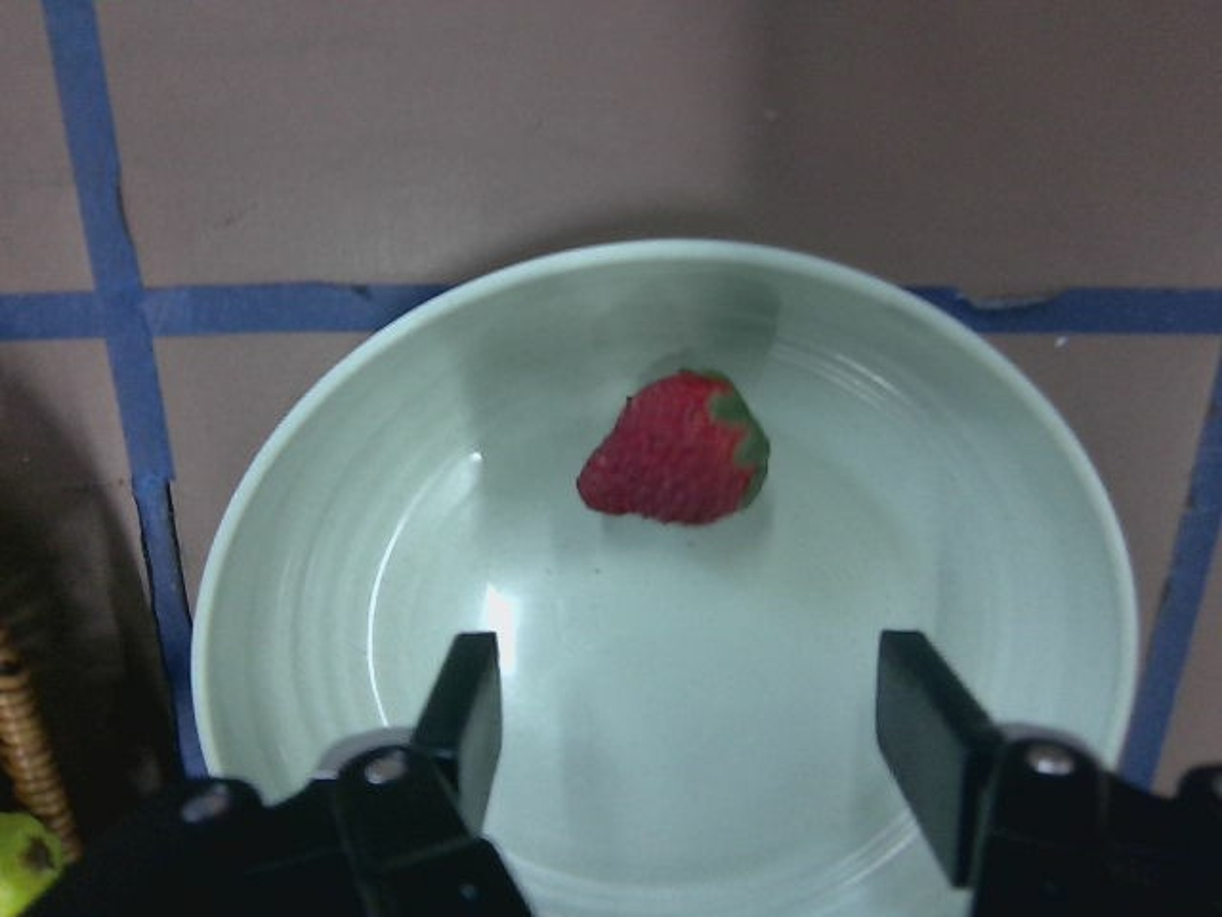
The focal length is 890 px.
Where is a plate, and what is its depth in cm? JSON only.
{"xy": [694, 768], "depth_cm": 21.5}
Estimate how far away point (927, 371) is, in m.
0.172
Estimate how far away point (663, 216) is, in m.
0.180
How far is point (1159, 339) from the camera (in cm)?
19.0
